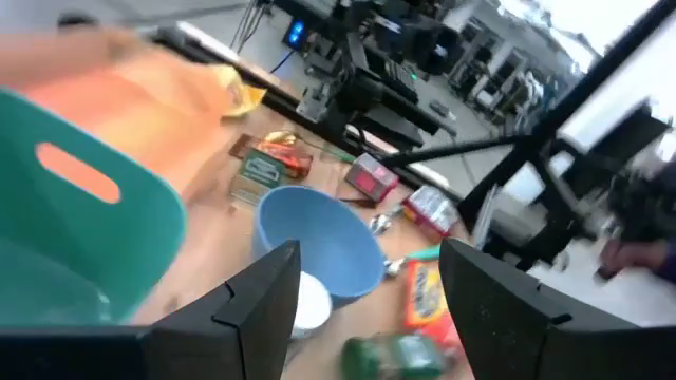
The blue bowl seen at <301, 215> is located 0.312 m from the end effector's fingertips.
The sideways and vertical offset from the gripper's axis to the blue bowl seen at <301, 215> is 0.059 m left and 0.112 m down.
